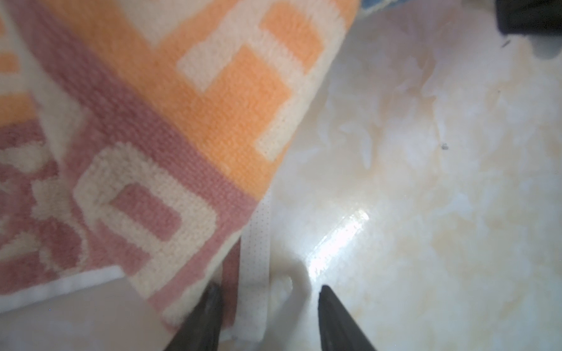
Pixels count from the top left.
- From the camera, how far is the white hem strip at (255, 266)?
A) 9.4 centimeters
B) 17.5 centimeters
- A
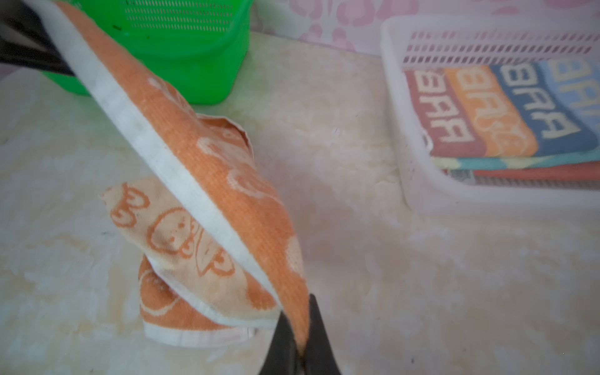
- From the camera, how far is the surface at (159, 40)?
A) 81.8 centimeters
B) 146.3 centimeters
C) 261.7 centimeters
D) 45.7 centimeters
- D
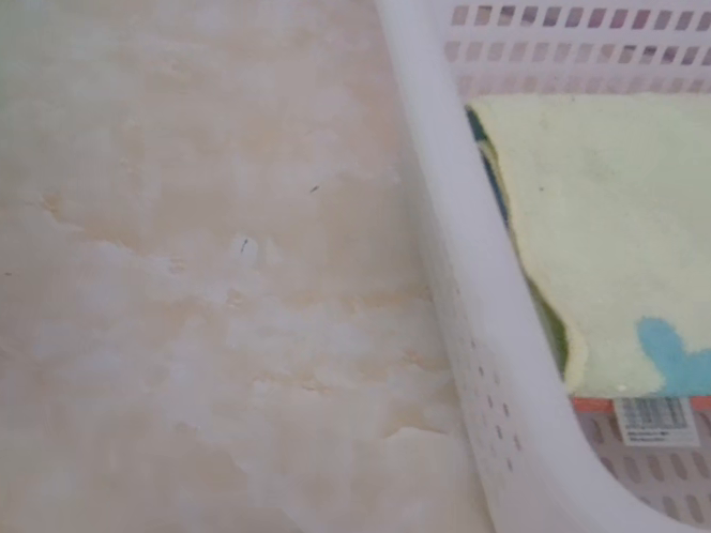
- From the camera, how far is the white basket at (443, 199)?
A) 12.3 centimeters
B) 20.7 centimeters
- B
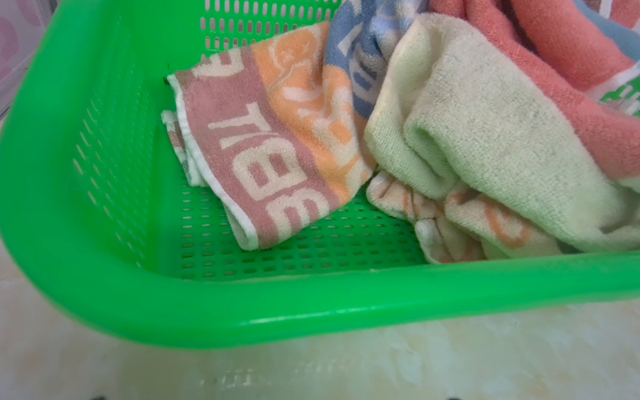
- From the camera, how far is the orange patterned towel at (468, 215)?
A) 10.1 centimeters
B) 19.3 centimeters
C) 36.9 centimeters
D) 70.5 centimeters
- B
